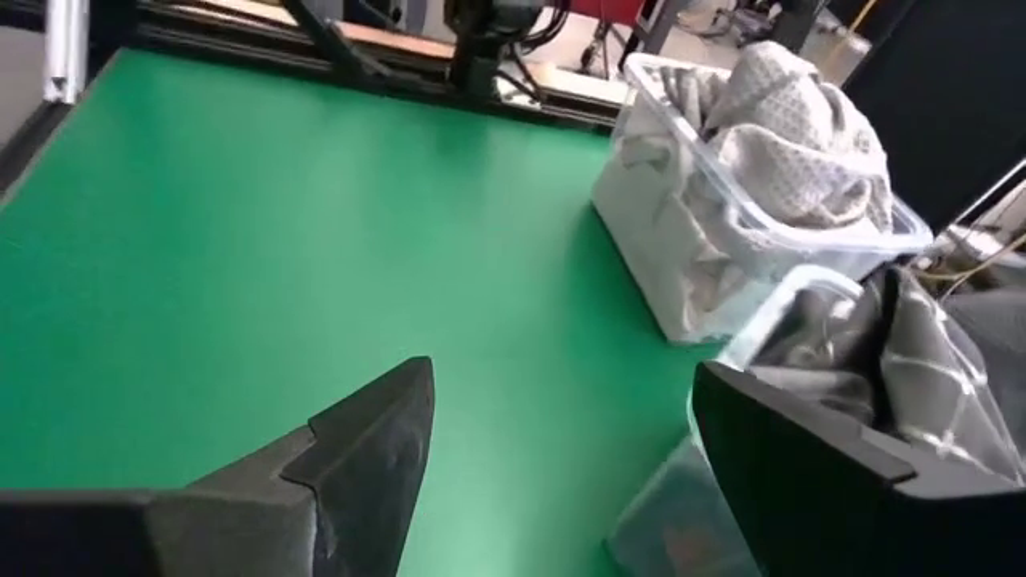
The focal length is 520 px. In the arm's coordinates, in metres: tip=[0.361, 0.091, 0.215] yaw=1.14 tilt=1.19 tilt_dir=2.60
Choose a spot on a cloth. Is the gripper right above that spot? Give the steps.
Cloth: pixel (885, 363)
Spot straight below the gripper: below the picture
Error right in the picture ≈ 0.181 m
Error up in the picture ≈ 0.085 m
Picture right, in the arm's axes = (cos(yaw), sin(yaw)) = (cos(1.14), sin(1.14)) = (0.418, 0.909)
Picture up, in the arm's axes = (-sin(yaw), cos(yaw)) = (-0.909, 0.418)
Move = error right · picture right + error up · picture up = 0.181 · (0.418, 0.909) + 0.085 · (-0.909, 0.418) = (-0.002, 0.200) m
Target = tip + move = (0.361, 0.091) + (-0.002, 0.200) = (0.359, 0.291) m
Length of the move = √((-0.002)² + 0.200²) = 0.200 m
Lined up (within 0.02 m)? 0.200 ≥ 0.02, so no
